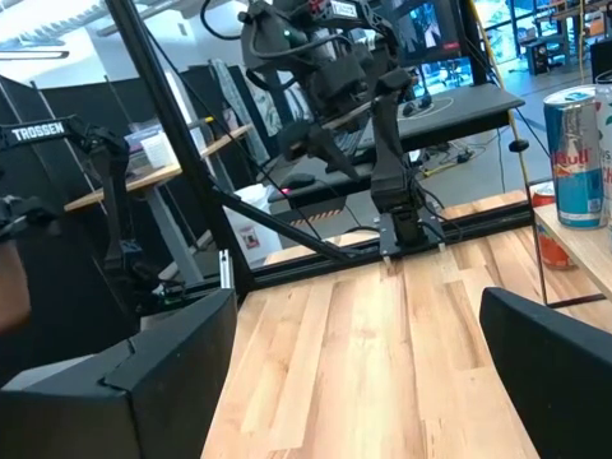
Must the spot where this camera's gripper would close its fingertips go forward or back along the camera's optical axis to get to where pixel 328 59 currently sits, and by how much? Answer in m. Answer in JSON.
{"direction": "forward", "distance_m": 0.392}

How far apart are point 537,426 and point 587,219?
398 mm

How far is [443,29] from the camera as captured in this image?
103.7cm

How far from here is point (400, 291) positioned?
69.1 cm

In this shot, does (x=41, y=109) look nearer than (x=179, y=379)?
No

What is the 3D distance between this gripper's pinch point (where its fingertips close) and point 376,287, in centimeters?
63.7

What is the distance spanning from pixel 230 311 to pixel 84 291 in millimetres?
2746

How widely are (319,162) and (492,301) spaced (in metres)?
1.390

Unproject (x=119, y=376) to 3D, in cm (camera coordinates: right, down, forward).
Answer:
(-2.7, 2.2, 6.1)

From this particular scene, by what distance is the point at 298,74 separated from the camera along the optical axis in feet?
1.679

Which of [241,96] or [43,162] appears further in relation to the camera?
[241,96]

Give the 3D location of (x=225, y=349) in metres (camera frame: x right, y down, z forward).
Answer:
(-0.018, 0.028, 0.095)

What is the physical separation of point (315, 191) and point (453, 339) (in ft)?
2.549

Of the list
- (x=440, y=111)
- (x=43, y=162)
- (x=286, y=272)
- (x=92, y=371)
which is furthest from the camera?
(x=43, y=162)

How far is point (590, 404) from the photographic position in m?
0.067

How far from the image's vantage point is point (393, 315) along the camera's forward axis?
2.097 ft

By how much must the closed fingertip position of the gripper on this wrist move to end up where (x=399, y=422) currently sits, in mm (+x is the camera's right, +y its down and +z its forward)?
(90, 197, 345)

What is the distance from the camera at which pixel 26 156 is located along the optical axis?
230.9cm

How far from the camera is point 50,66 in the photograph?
3447 millimetres

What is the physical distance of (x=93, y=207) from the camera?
2.566 m

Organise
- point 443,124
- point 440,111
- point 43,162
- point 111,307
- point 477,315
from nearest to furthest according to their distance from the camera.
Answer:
point 477,315 → point 443,124 → point 440,111 → point 43,162 → point 111,307

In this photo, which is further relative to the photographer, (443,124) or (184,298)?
(443,124)

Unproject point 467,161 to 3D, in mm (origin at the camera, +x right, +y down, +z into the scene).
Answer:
(1469, -619, 3678)

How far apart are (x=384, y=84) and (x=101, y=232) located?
247.5 cm

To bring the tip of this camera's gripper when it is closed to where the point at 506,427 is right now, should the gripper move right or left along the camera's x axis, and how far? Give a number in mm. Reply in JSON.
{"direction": "right", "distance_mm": 187}

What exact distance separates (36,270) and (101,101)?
1723 mm

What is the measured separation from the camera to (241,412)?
562mm
